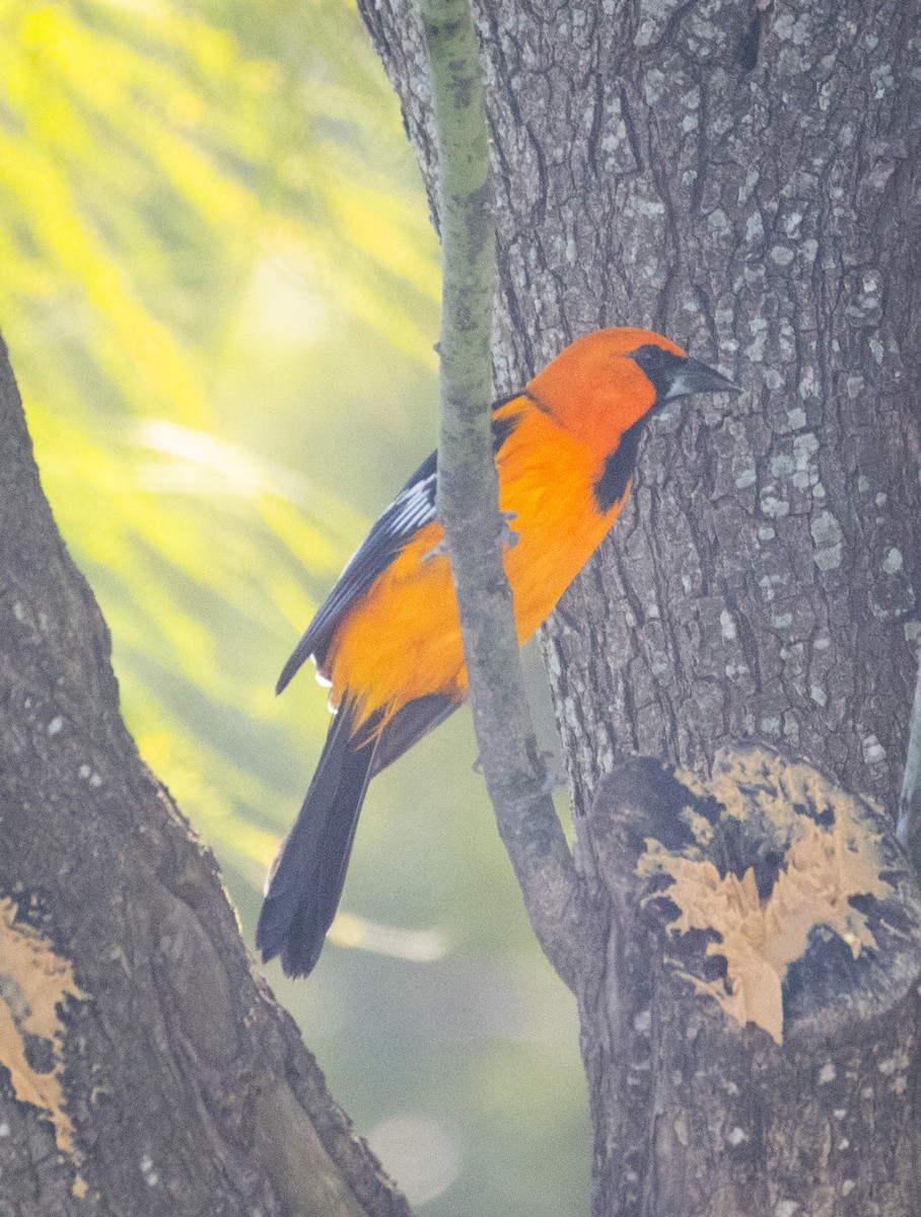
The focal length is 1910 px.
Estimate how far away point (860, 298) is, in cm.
56.6
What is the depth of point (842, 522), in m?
0.57
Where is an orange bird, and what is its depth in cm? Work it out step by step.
Location: (416, 596)
Endpoints: (256, 942), (640, 334)
Span in pixels = √((640 - 256)² + (942 - 334)²) = 719 px
Actual span ≈ 22.3 cm
Depth = focal length × actual span / span in pixels = 1910 × 22.3 / 719 = 59.2 cm
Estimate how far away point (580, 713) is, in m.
0.60
